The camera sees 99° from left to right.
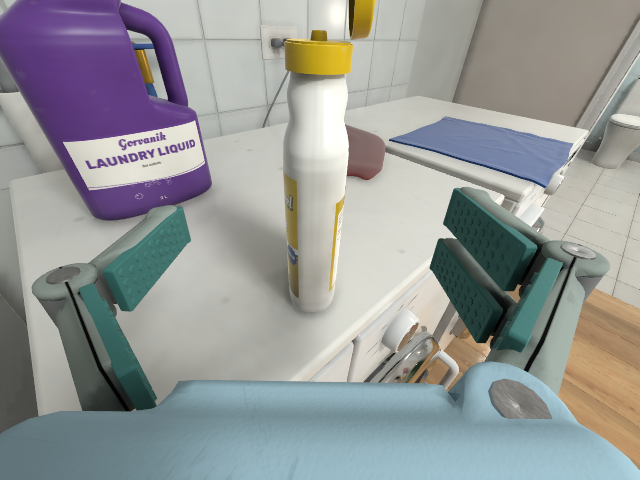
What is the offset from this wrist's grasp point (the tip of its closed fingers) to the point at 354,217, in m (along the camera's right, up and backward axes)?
(0.051, 0.026, -0.256)

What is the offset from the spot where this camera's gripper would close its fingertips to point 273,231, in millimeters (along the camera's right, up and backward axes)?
(-58, 5, -223)

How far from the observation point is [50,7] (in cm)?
24.2

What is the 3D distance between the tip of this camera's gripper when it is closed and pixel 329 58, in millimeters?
94

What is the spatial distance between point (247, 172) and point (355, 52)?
27.96 inches

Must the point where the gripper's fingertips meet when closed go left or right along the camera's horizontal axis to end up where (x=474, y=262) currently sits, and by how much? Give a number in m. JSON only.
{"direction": "right", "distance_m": 0.068}

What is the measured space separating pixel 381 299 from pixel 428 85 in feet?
4.582

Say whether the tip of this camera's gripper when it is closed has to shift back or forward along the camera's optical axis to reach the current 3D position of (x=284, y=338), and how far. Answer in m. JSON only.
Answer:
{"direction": "forward", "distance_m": 0.104}

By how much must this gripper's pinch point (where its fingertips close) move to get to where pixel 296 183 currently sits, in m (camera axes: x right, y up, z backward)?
(-0.013, 0.030, -0.042)

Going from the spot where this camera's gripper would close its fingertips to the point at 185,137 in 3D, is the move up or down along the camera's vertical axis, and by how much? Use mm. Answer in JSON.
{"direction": "up", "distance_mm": 129}

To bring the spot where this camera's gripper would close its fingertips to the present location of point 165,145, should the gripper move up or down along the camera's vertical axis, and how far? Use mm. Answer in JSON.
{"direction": "up", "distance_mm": 114}

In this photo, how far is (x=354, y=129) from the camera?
0.682m

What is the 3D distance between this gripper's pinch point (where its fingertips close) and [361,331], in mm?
165

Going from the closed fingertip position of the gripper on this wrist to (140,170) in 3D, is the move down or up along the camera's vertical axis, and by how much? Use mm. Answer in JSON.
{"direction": "up", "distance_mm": 80}

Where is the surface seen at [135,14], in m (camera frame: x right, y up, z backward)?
(-0.200, 0.245, -0.295)

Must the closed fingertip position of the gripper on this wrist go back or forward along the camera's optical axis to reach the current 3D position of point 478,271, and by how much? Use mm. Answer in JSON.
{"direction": "back", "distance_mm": 21}

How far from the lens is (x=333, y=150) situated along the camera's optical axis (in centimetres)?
16.3

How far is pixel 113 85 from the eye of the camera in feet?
0.933

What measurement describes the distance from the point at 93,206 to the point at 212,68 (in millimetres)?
479

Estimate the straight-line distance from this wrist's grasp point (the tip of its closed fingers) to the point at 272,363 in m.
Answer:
0.140
